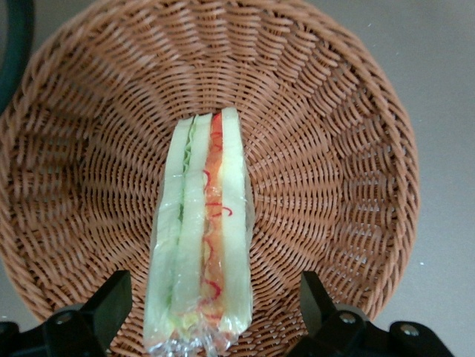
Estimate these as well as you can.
[INFO] the basket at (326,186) target offset from the fingertips: 8.4 centimetres right, 3.7 centimetres up, 7.8 centimetres forward
[INFO] offset from gripper axis to the sandwich: 0.8 centimetres left, 2.8 centimetres up
